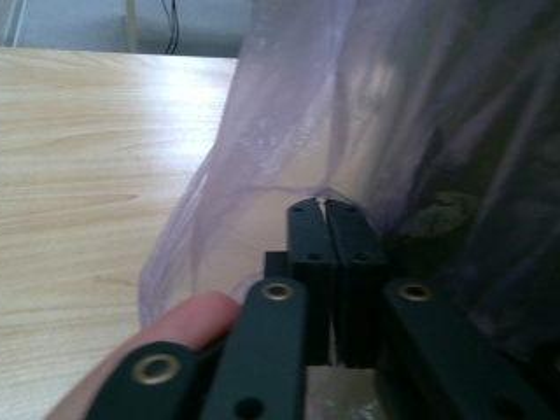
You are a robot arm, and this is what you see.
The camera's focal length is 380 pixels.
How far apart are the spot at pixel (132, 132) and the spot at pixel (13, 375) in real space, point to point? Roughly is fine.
0.18 meters.
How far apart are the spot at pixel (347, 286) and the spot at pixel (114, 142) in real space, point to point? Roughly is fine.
0.24 meters.
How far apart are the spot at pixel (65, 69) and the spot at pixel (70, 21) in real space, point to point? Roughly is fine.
1.60 meters.
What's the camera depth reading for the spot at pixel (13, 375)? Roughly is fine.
0.16 meters.
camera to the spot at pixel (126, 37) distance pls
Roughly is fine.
1.57 meters.
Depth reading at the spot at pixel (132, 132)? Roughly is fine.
0.28 meters.
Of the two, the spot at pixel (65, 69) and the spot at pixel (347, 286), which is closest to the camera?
The spot at pixel (347, 286).
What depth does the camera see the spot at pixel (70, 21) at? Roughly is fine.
1.60 meters.
